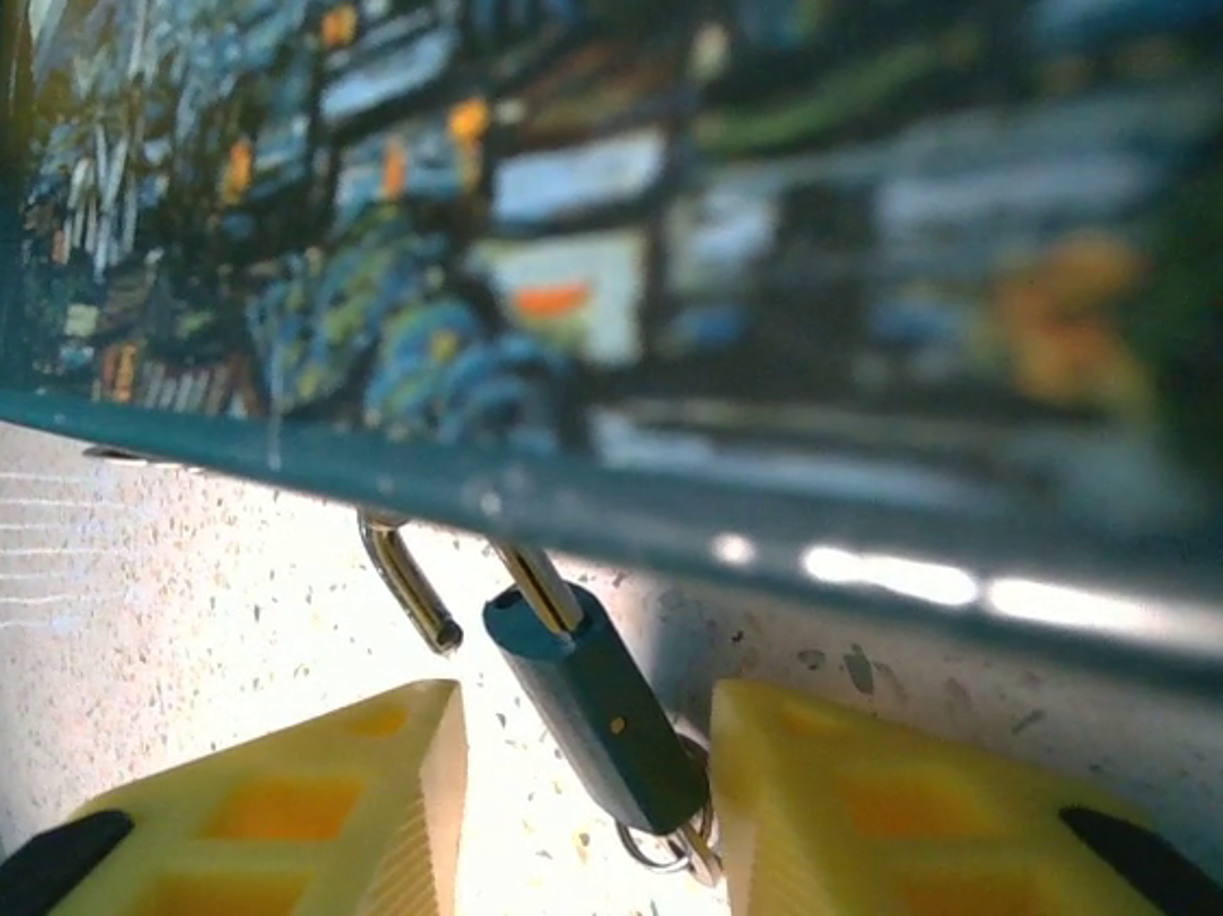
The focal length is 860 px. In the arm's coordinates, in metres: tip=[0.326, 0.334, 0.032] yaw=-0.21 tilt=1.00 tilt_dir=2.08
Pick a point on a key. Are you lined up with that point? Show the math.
Key: at (573, 688)
Where the gripper would land, going straight down: (588, 718)
Offset right in the image: about 0.005 m
Offset up in the image: about 0.004 m
Image right, in the arm's axes = (cos(yaw), sin(yaw)) = (cos(-0.21), sin(-0.21)) = (0.978, -0.208)
Image up, in the arm's axes = (-sin(yaw), cos(yaw)) = (0.208, 0.978)
Move = offset right * image right + offset up * image up = 0.005 * (0.978, -0.208) + 0.004 * (0.208, 0.978) = (0.006, 0.003) m
Goal = tip + move = (0.326, 0.334) + (0.006, 0.003) = (0.332, 0.337) m
Length of the move = sqrt(0.006^2 + 0.003^2) = 0.007 m
Lined up (within 0.02 m)? 0.007 < 0.02, so yes
